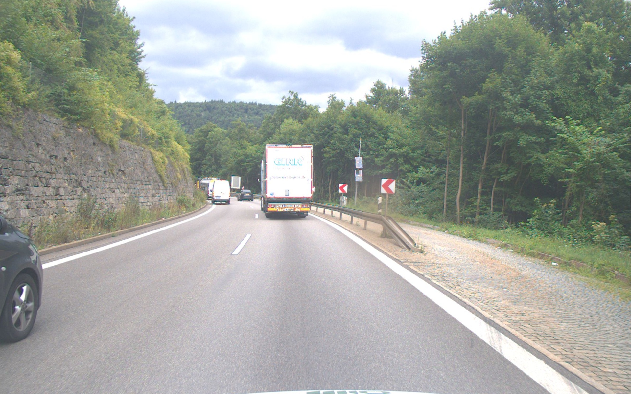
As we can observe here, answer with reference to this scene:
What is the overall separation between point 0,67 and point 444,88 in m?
27.6

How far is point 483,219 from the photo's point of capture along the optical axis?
3174 centimetres

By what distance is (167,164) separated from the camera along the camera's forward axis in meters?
37.4

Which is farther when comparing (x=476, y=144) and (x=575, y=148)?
(x=476, y=144)

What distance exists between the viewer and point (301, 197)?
1107 inches

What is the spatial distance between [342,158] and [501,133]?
48048mm

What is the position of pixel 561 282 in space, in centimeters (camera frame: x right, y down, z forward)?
(518, 182, 1141)

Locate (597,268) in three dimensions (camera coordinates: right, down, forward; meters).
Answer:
(7.23, 1.85, 13.86)

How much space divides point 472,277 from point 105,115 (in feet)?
64.4

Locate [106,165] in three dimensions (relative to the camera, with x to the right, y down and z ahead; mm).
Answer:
(-8981, -1142, 22311)

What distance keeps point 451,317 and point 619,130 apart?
22629 millimetres

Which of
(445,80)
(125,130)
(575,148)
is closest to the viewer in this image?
(575,148)

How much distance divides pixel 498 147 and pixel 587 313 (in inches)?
1215

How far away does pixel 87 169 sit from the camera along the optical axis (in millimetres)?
19756

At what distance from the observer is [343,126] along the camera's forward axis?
71337mm

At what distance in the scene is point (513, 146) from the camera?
102 feet

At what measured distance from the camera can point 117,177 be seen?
23.3 m

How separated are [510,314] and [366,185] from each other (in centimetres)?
6485

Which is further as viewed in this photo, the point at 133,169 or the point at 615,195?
the point at 615,195

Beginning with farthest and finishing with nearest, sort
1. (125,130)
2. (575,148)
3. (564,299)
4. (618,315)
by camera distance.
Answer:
(125,130), (575,148), (564,299), (618,315)

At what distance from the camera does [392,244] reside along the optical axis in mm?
16338

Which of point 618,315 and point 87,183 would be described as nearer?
point 618,315

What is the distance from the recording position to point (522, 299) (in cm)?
850
